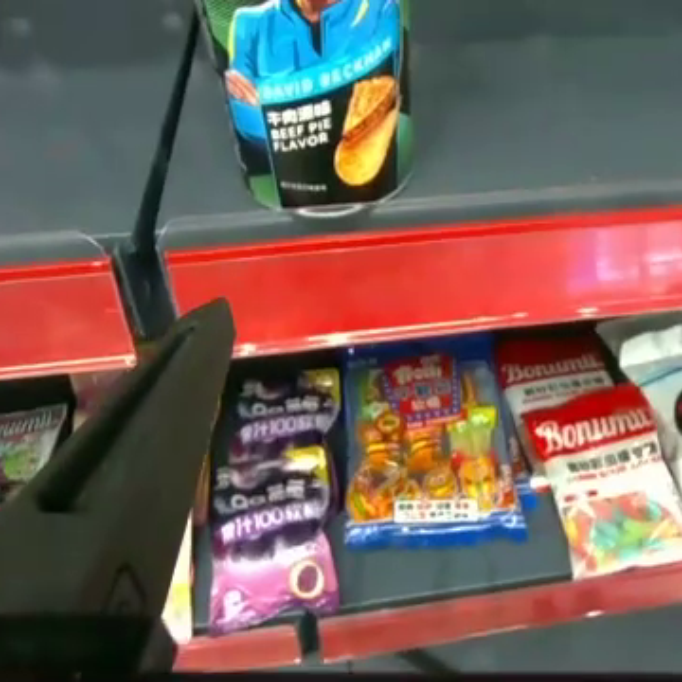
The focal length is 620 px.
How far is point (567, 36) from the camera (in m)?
0.319
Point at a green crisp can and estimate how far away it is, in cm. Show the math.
Pixel: (313, 95)
Endpoints: (227, 109), (409, 101)
Size in pixels = sqrt((409 - 227)**2 + (109 - 101)**2) = 182 px
True size ~ 5.8 cm
Depth = focal length * true size / size in pixels = 620 * 5.8 / 182 = 19.8 cm
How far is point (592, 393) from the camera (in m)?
0.621
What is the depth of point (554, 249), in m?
0.219
